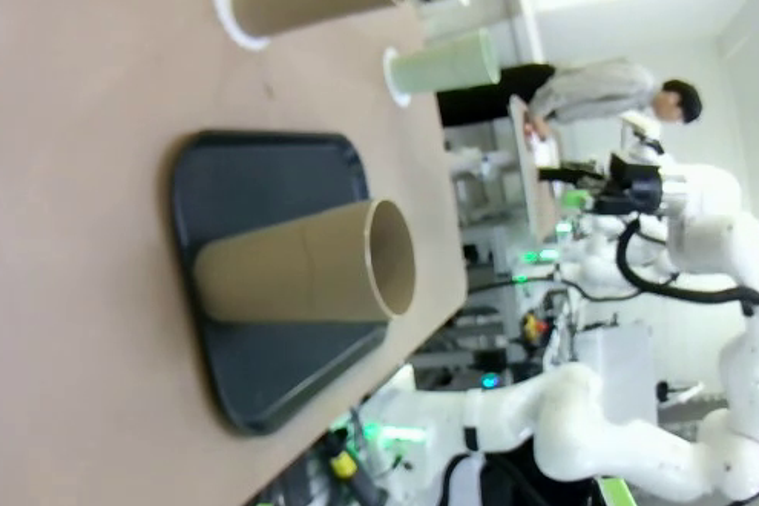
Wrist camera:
Considering only width, is the tan cup located at (339,264) too wide to pass between fingers opened to 200 mm? Answer: No
Given the black tray located at (236,181), is the tan cup located at (339,264) down or up from it in the picture? Answer: Down
Right or left? Which way must the black tray located at (236,181) be moved for it to appear horizontally centred in the photo? Answer: Right
